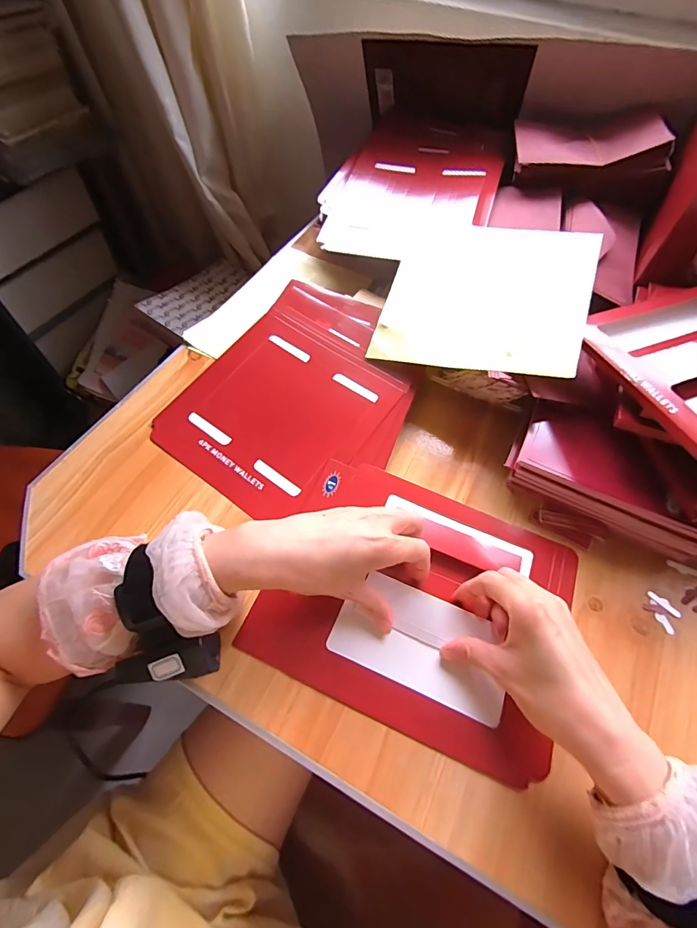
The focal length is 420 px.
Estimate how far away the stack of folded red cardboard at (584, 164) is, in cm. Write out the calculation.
Opposite edges: (515, 155), (671, 158)
True span ~ 20.6 cm
Apparent span = sqrt((671 - 515)**2 + (158 - 155)**2) = 156 px
Distance = focal length * true span / apparent span = 420 * 20.6 / 156 = 55.5 cm
